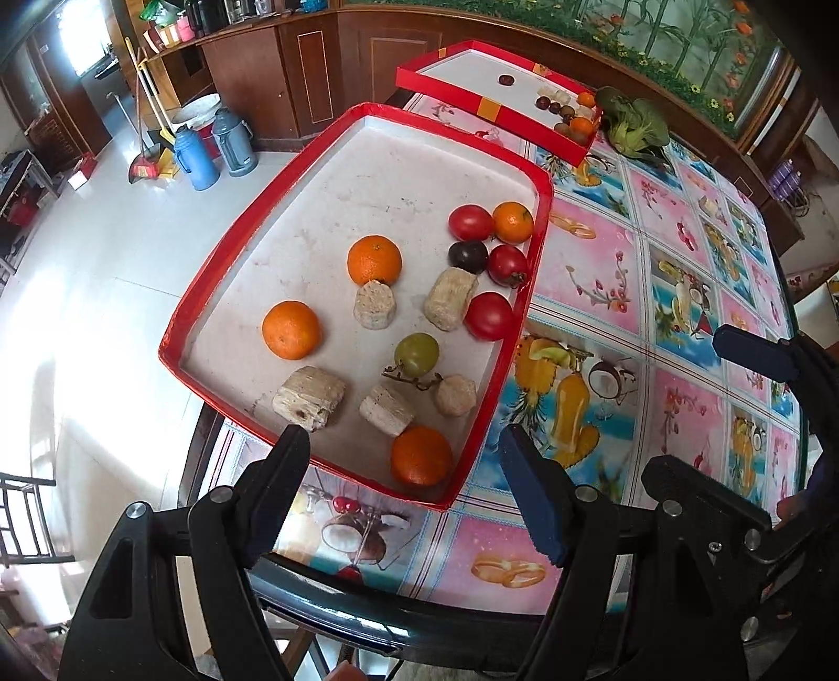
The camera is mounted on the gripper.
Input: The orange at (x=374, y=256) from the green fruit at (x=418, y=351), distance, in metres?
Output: I'd say 0.065 metres.
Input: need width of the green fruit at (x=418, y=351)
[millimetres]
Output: I'd say 27 millimetres.
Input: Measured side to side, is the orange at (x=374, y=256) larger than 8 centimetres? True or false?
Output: false
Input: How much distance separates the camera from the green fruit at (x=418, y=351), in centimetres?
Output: It's 18.7 centimetres away.
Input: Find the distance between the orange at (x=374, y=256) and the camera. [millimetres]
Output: Close to 196 millimetres.
